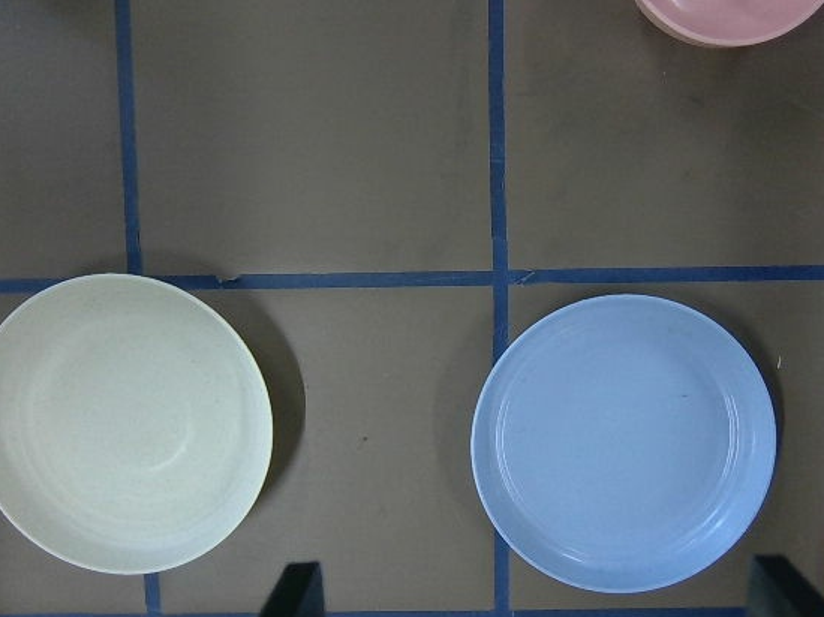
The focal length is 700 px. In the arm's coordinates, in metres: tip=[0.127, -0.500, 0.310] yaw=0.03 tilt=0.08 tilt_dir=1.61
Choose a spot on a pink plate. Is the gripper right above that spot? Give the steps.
Pink plate: at (710, 5)
Going straight down, the gripper lands at: (500, 394)
Offset right in the image: about 0.140 m
Offset up in the image: about 0.248 m
Image right, in the arm's axes = (cos(yaw), sin(yaw)) = (cos(0.03), sin(0.03)) = (1.000, 0.030)
Image up, in the arm's axes = (-sin(yaw), cos(yaw)) = (-0.030, 1.000)
Move = offset right * image right + offset up * image up = 0.140 * (1.000, 0.030) + 0.248 * (-0.030, 1.000) = (0.133, 0.252) m
New position = tip + move = (0.127, -0.500) + (0.133, 0.252) = (0.260, -0.248) m
Length of the move = sqrt(0.133^2 + 0.252^2) = 0.285 m
Lined up (within 0.02 m)? 0.285 >= 0.02, so no
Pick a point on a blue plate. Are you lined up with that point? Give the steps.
Blue plate: at (623, 442)
Going straight down, the gripper lands at: (500, 394)
Offset right in the image: about 0.084 m
Offset up in the image: about -0.038 m
Image right, in the arm's axes = (cos(yaw), sin(yaw)) = (cos(0.03), sin(0.03)) = (1.000, 0.030)
Image up, in the arm's axes = (-sin(yaw), cos(yaw)) = (-0.030, 1.000)
Move = offset right * image right + offset up * image up = 0.084 * (1.000, 0.030) + (-0.038) * (-0.030, 1.000) = (0.085, -0.035) m
New position = tip + move = (0.127, -0.500) + (0.085, -0.035) = (0.212, -0.535) m
Length of the move = sqrt(0.085^2 + (-0.035)^2) = 0.092 m
Lined up (within 0.02 m)? 0.092 >= 0.02, so no
